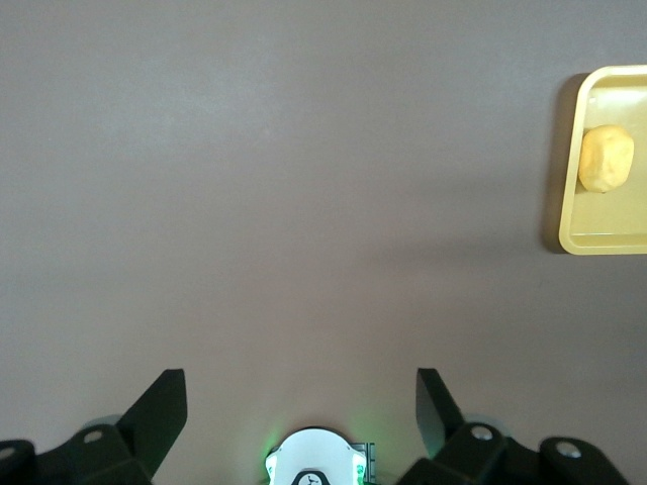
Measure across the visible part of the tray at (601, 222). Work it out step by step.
Actual size ≈ 26.4 cm
Opposite edges: (603, 68), (603, 254)
Size in the image = 254 - 68 = 186 px
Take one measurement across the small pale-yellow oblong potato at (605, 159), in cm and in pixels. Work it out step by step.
Actual size ≈ 9.3 cm
Opposite edges: (601, 192), (611, 125)
Size in the image = √((611 - 601)² + (192 - 125)²) = 68 px
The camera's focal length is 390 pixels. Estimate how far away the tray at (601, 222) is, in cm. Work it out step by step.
Distance = focal length · actual size / size in the image = 390 · 26.4 / 186 = 55.4 cm
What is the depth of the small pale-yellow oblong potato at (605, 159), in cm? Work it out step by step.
Distance = focal length · actual size / size in the image = 390 · 9.3 / 68 = 53.3 cm
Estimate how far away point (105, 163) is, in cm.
60.2
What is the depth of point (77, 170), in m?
0.607
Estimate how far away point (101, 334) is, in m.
0.679
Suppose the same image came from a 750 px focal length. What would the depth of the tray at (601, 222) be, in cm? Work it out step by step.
Distance = focal length · actual size / size in the image = 750 · 26.4 / 186 = 106.5 cm
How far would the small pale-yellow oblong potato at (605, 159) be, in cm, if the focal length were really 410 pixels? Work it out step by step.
Distance = focal length · actual size / size in the image = 410 · 9.3 / 68 = 56.1 cm
